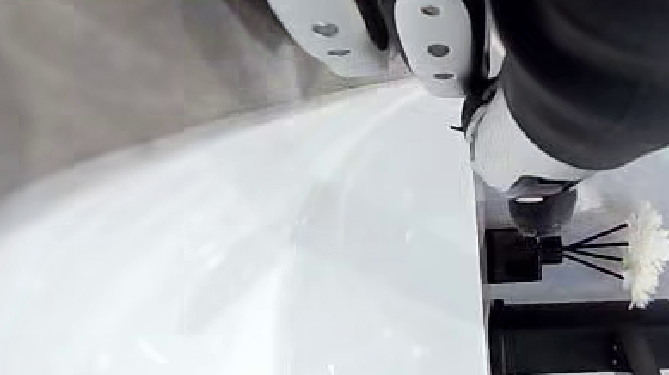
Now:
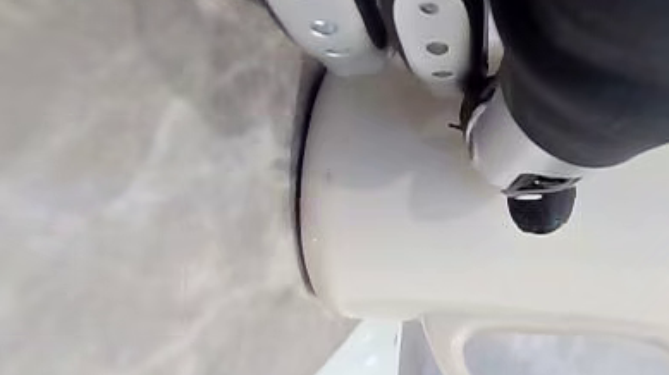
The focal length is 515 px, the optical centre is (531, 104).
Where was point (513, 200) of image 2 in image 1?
on the gripper
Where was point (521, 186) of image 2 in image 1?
on the gripper
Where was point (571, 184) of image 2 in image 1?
on the gripper
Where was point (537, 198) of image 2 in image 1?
on the gripper
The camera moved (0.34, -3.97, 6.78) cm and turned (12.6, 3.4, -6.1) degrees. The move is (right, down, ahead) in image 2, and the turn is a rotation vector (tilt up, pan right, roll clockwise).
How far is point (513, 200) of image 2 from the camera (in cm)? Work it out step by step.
Same point in image 1: it moves with the camera, so can't triangulate
Depth by eye ≈ 12.5 cm
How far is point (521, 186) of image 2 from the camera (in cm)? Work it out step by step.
Same point in image 1: it moves with the camera, so can't triangulate
Depth by eye ≈ 11.8 cm
